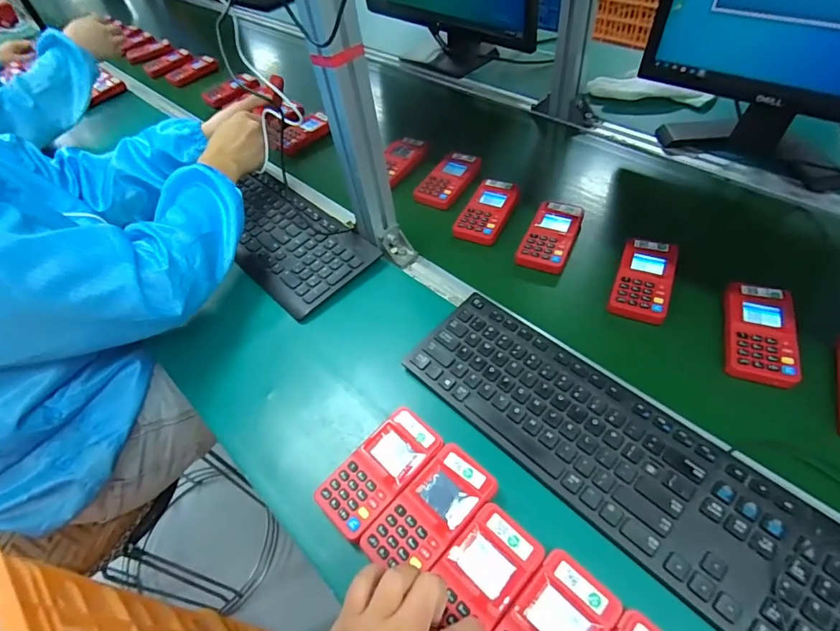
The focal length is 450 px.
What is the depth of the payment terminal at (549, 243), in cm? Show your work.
Endpoints: (563, 203), (535, 269)
True size ≈ 9.9 cm
Size in pixels = √((563 - 535)² + (269 - 203)²) = 72 px
Distance = focal length × true size / size in pixels = 450 × 9.9 / 72 = 61.9 cm
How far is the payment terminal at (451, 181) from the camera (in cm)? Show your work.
Endpoints: (469, 155), (426, 205)
True size ≈ 10.5 cm
Size in pixels = √((469 - 426)² + (205 - 155)²) = 66 px
Distance = focal length × true size / size in pixels = 450 × 10.5 / 66 = 71.6 cm
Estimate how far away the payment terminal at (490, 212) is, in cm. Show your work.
Endpoints: (504, 181), (470, 242)
True size ≈ 10.2 cm
Size in pixels = √((504 - 470)² + (242 - 181)²) = 70 px
Distance = focal length × true size / size in pixels = 450 × 10.2 / 70 = 65.6 cm
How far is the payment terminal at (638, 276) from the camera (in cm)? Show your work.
Endpoints: (653, 241), (634, 320)
True size ≈ 10.0 cm
Size in pixels = √((653 - 634)² + (320 - 241)²) = 81 px
Distance = focal length × true size / size in pixels = 450 × 10.0 / 81 = 55.6 cm
